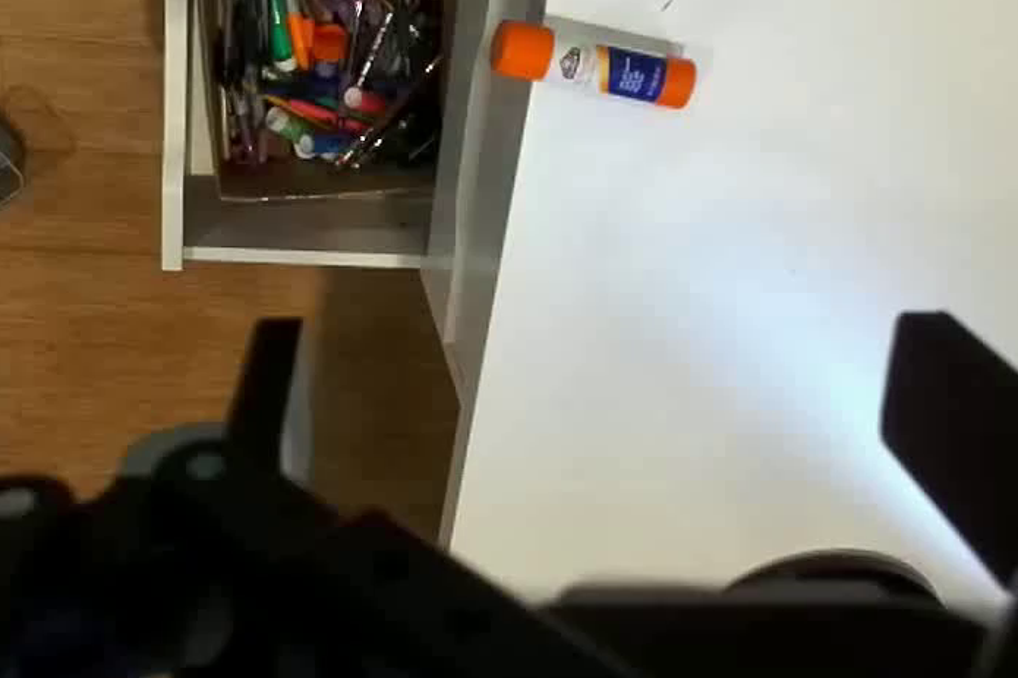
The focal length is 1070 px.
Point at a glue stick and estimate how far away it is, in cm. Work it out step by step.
Pixel: (538, 53)
Edge pixels: (492, 44), (693, 84)
Size in pixels = √((693 - 492)² + (84 - 44)²) = 205 px
Physical size ≈ 10.5 cm
Depth = focal length × physical size / size in pixels = 1070 × 10.5 / 205 = 54.8 cm
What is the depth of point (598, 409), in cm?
66.5
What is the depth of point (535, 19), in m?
0.57
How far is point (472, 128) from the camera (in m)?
0.76
